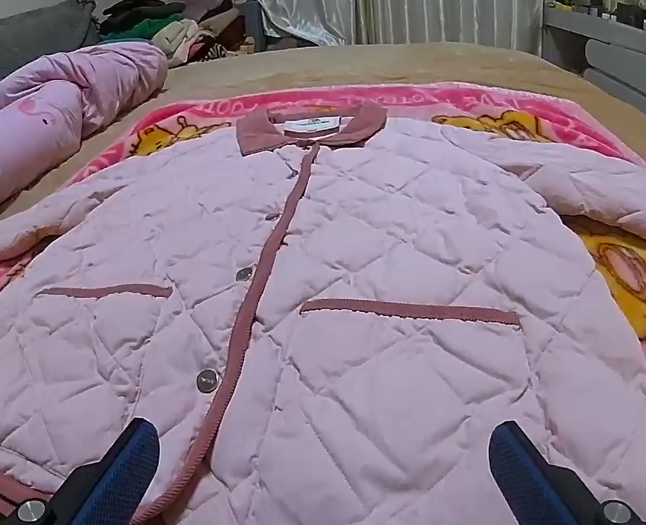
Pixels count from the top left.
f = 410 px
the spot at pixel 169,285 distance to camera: 30.1 centimetres.
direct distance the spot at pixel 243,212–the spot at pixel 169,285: 12.9 centimetres.
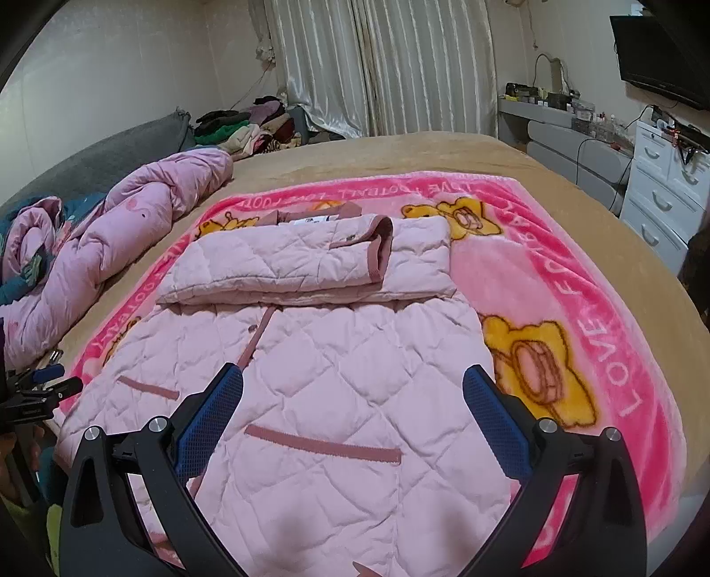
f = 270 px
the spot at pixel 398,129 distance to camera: 234.6 centimetres.
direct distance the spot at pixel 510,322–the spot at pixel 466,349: 10.0 centimetres.
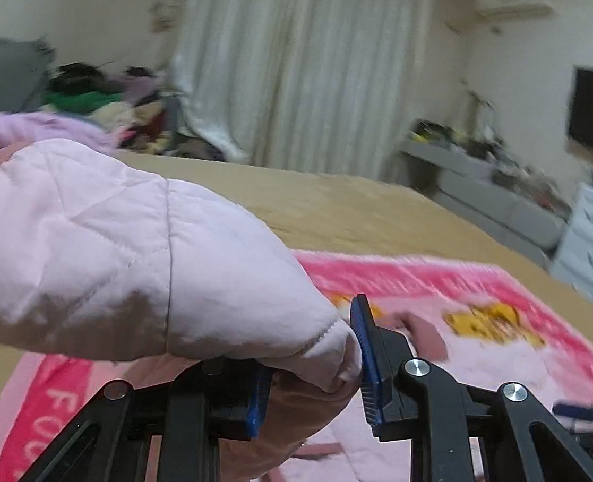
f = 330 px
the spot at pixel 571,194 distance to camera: 152.4 centimetres.
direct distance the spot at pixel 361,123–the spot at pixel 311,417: 290.1 centimetres.
